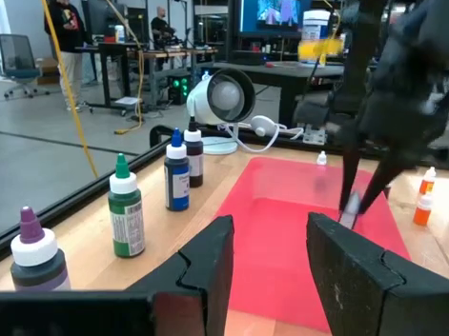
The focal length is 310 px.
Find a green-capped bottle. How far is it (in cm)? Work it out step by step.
Pixel: (125, 193)
Edges: (121, 153), (129, 256)
Size in pixels = sqrt((129 - 121)^2 + (256 - 153)^2) = 103 px
Actual size ≈ 11.6 cm
Distance = focal length * actual size / size in pixels = 310 * 11.6 / 103 = 34.9 cm
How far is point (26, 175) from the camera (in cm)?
232.7
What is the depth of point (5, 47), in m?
3.775
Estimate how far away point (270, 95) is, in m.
1.176
